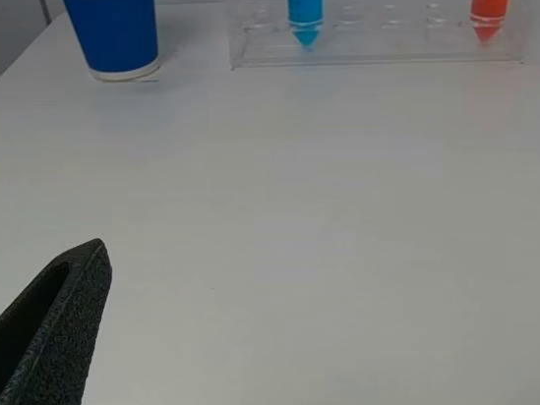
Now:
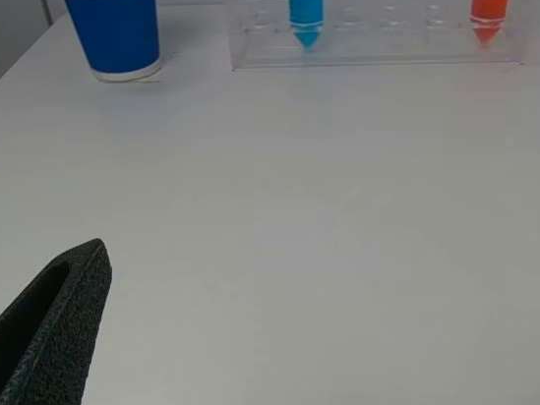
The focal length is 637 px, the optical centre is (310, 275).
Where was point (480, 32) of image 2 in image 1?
[480, 31]
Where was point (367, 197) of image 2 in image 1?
[367, 197]
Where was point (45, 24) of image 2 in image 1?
[43, 22]
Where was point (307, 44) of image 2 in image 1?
[306, 43]
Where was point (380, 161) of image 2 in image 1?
[379, 161]
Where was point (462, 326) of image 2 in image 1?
[463, 327]
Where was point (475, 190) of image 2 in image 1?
[475, 190]
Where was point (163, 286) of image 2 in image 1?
[162, 287]
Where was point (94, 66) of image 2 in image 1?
[92, 65]
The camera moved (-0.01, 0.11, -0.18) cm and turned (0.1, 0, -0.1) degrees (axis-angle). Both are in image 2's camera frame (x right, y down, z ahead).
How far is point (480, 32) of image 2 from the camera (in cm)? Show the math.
Match in image 1: (480, 31)
Lens distortion: small
Without the rotation = (480, 31) rotated by (-0.1, 0, 0.1) degrees = (480, 33)
Shift in y = 33 − 32 = 1 px, too small to triangulate
Depth by eye ≈ 52.8 cm
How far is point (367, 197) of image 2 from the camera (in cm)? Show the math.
Match in image 1: (367, 197)
Lens distortion: small
Without the rotation = (367, 197) rotated by (-0.1, 0, 0.1) degrees = (367, 198)
Shift in y = 198 − 197 = 1 px, too small to triangulate
Depth by eye ≈ 37.9 cm
